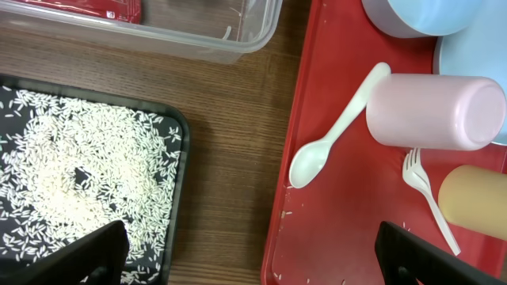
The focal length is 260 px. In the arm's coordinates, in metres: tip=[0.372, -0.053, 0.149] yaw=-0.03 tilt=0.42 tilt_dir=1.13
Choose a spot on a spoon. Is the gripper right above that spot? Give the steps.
Spoon: at (310, 157)
Spot straight below the gripper: (223, 165)
Error right in the image ≈ 0.088 m
Error up in the image ≈ 0.008 m
Image right, in the arm's axes = (cos(yaw), sin(yaw)) = (cos(-0.03), sin(-0.03)) = (1.000, -0.030)
Image up, in the arm's axes = (-sin(yaw), cos(yaw)) = (0.030, 1.000)
Move = error right * image right + error up * image up = 0.088 * (1.000, -0.030) + 0.008 * (0.030, 1.000) = (0.088, 0.005) m
Target = tip + move = (0.372, -0.053) + (0.088, 0.005) = (0.460, -0.048) m
Length of the move = sqrt(0.088^2 + 0.005^2) = 0.088 m
Lined up (within 0.02 m)? 0.088 >= 0.02, so no
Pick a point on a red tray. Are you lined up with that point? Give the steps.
Red tray: at (358, 195)
Spot straight below the gripper: (223, 165)
Error right in the image ≈ 0.148 m
Error up in the image ≈ -0.036 m
Image right, in the arm's axes = (cos(yaw), sin(yaw)) = (cos(-0.03), sin(-0.03)) = (1.000, -0.030)
Image up, in the arm's axes = (-sin(yaw), cos(yaw)) = (0.030, 1.000)
Move = error right * image right + error up * image up = 0.148 * (1.000, -0.030) + (-0.036) * (0.030, 1.000) = (0.147, -0.040) m
Target = tip + move = (0.372, -0.053) + (0.147, -0.040) = (0.519, -0.093) m
Length of the move = sqrt(0.147^2 + (-0.040)^2) = 0.152 m
Lined up (within 0.02 m)? 0.152 >= 0.02, so no
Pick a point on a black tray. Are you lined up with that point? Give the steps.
Black tray: at (14, 82)
Spot straight below the gripper: (223, 165)
Error right in the image ≈ -0.173 m
Error up in the image ≈ 0.074 m
Image right, in the arm's axes = (cos(yaw), sin(yaw)) = (cos(-0.03), sin(-0.03)) = (1.000, -0.030)
Image up, in the arm's axes = (-sin(yaw), cos(yaw)) = (0.030, 1.000)
Move = error right * image right + error up * image up = -0.173 * (1.000, -0.030) + 0.074 * (0.030, 1.000) = (-0.171, 0.079) m
Target = tip + move = (0.372, -0.053) + (-0.171, 0.079) = (0.201, 0.026) m
Length of the move = sqrt((-0.171)^2 + 0.079^2) = 0.188 m
Lined up (within 0.02 m)? 0.188 >= 0.02, so no
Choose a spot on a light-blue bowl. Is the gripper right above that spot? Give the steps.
Light-blue bowl: at (470, 51)
Spot straight below the gripper: (223, 165)
Error right in the image ≈ 0.276 m
Error up in the image ≈ 0.125 m
Image right, in the arm's axes = (cos(yaw), sin(yaw)) = (cos(-0.03), sin(-0.03)) = (1.000, -0.030)
Image up, in the arm's axes = (-sin(yaw), cos(yaw)) = (0.030, 1.000)
Move = error right * image right + error up * image up = 0.276 * (1.000, -0.030) + 0.125 * (0.030, 1.000) = (0.280, 0.117) m
Target = tip + move = (0.372, -0.053) + (0.280, 0.117) = (0.652, 0.064) m
Length of the move = sqrt(0.280^2 + 0.117^2) = 0.303 m
Lined up (within 0.02 m)? 0.303 >= 0.02, so no
